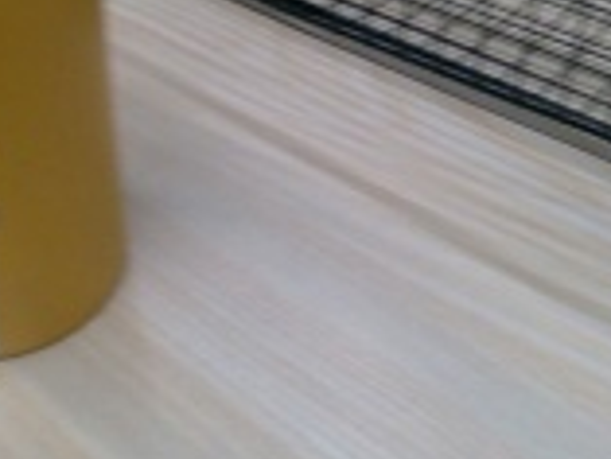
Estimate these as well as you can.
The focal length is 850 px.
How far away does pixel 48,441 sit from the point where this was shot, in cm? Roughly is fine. Roughly 18 centimeters.
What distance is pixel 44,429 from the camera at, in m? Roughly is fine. Roughly 0.18 meters.
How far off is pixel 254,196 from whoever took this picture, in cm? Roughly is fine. Roughly 23 centimeters.
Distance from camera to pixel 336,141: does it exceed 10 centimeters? Yes.
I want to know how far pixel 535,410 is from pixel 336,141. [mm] Roughly 95 millimeters.
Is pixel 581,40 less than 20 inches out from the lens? Yes.
